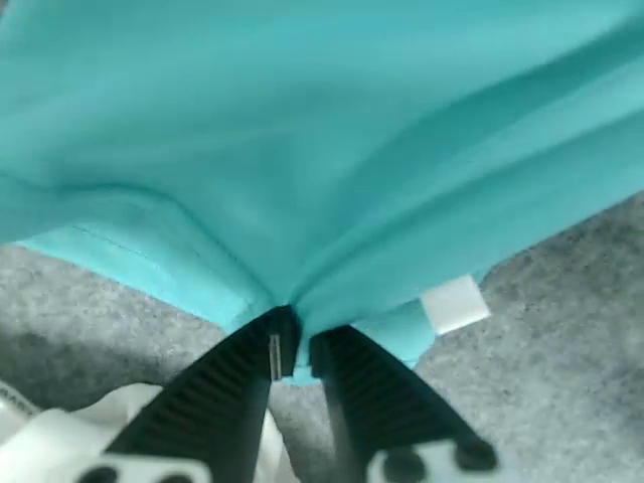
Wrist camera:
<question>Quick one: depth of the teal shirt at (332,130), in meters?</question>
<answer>0.115 meters.</answer>
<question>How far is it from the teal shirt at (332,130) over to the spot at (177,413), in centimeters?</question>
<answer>It's about 7.4 centimeters.</answer>
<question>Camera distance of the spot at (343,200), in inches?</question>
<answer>4.8 inches from the camera.</answer>
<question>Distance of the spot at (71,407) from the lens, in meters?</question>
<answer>That's 0.155 meters.</answer>
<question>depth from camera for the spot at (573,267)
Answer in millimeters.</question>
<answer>Roughly 155 millimeters from the viewpoint.</answer>
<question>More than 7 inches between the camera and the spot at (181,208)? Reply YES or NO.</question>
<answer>NO</answer>
